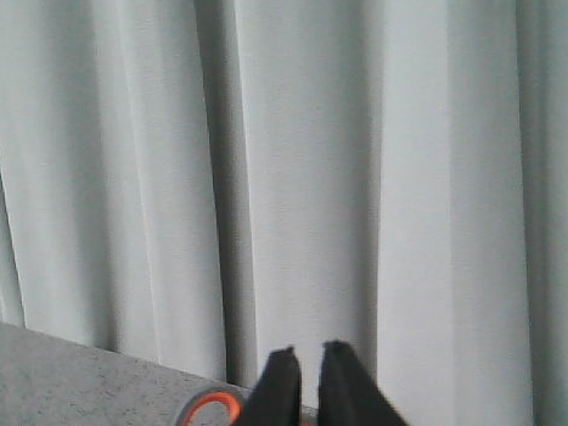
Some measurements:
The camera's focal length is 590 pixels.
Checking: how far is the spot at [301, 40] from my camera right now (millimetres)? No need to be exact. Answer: 457 mm.
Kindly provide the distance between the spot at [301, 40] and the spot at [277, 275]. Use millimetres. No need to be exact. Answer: Estimated: 195 mm.
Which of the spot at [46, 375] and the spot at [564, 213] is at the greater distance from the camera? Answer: I'd go with the spot at [46, 375].
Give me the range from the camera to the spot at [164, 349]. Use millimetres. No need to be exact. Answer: That's 602 mm.
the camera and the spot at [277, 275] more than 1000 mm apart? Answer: Nope
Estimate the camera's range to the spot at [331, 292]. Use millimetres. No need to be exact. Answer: Roughly 512 mm from the viewpoint.
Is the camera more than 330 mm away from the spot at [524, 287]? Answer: Yep
